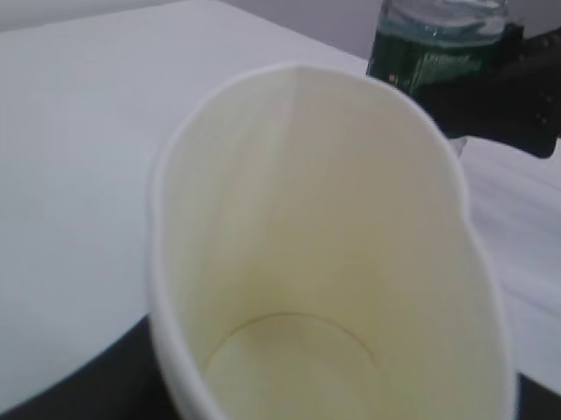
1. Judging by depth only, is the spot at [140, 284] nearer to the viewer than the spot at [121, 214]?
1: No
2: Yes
2
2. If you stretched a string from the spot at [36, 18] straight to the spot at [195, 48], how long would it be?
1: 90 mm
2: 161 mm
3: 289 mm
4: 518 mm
2
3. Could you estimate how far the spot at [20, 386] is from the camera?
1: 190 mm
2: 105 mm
1
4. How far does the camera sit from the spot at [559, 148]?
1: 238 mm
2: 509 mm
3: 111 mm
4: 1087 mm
2
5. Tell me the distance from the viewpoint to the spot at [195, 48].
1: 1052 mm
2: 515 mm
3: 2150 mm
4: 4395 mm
2
